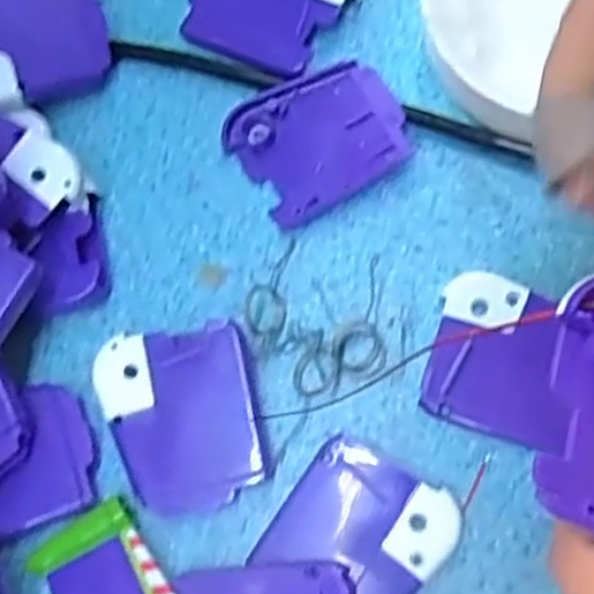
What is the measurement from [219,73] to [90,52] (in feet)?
0.161

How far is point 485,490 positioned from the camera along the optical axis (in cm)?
26.5

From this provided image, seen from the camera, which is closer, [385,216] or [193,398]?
[193,398]

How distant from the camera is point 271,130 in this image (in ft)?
1.015

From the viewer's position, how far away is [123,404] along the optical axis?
27.2 cm

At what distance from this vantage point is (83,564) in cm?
26.1

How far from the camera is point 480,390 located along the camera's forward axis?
0.271 metres

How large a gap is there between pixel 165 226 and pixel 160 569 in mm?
123

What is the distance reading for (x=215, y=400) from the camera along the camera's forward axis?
27.2 centimetres

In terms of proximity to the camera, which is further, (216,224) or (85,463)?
(216,224)

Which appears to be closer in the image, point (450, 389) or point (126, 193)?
point (450, 389)

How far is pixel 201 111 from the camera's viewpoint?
12.59 inches

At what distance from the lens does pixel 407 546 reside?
25.7cm

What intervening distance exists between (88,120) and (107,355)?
0.101 meters

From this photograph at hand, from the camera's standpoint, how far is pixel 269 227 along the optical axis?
0.992 ft

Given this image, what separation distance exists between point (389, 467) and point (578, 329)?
109 mm

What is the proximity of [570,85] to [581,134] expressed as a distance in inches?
0.55

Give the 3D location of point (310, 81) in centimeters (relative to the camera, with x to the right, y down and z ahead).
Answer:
(0.5, -8.0, 30.9)

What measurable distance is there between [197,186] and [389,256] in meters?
0.077

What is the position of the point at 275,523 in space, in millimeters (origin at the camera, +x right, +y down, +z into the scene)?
(-7, 75, 268)

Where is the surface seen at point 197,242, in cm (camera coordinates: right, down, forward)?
(-3.7, -2.0, 30.3)
